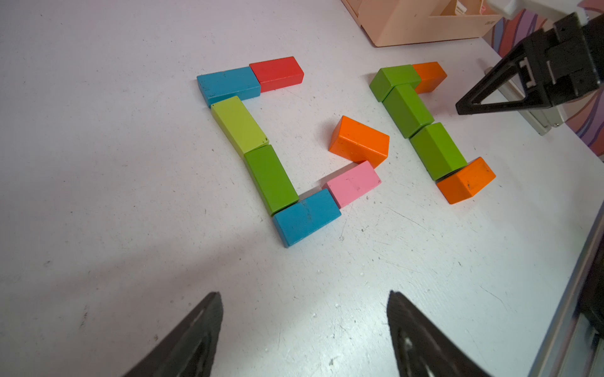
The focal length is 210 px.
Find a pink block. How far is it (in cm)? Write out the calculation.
Position in the image: (352, 183)
Edges: (345, 172), (361, 196)
Apparent size = √((361 - 345)² + (196 - 172)²) = 29 px
Real size ≈ 2.8 cm
Depth = focal length × real size / apparent size = 210 × 2.8 / 29 = 20.3 cm
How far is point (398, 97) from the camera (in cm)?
27.9
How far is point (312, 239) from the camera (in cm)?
20.1
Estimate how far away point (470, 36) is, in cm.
44.0
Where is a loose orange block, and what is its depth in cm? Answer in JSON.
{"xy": [359, 141], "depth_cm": 22.5}
